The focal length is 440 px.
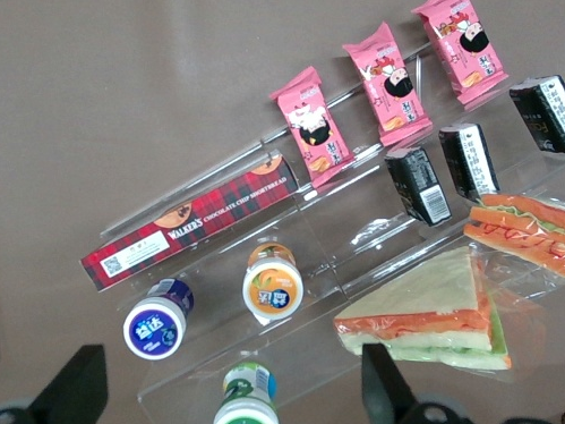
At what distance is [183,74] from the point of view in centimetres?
52.9

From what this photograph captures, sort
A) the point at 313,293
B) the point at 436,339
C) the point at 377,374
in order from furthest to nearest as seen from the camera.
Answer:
the point at 313,293
the point at 436,339
the point at 377,374

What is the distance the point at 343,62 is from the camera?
0.53m

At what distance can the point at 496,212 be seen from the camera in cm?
38.8

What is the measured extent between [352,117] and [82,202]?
35.9cm

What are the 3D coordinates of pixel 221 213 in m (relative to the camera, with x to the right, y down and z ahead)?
(-0.063, 0.002, 0.446)

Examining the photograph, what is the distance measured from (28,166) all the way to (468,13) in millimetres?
551

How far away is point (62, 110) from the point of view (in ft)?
1.74

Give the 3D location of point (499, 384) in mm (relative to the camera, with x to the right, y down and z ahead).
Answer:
(294, 233, 605)

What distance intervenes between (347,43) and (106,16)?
29.6cm

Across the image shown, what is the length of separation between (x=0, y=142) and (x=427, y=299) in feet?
1.74

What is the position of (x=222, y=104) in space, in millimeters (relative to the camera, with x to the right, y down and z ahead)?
(-75, -133, 536)

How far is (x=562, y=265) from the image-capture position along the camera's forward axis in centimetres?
33.5

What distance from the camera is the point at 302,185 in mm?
551

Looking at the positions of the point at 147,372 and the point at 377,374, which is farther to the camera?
the point at 147,372

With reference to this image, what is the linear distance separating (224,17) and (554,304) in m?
0.56

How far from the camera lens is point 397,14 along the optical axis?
1.728 ft

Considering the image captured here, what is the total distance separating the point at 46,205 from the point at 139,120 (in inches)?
6.47

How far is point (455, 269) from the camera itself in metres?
0.38

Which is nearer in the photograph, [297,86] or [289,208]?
[297,86]

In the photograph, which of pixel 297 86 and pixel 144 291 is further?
pixel 144 291

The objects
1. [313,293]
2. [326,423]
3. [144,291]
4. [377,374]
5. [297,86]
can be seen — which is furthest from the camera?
[326,423]

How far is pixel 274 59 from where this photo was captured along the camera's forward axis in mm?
530
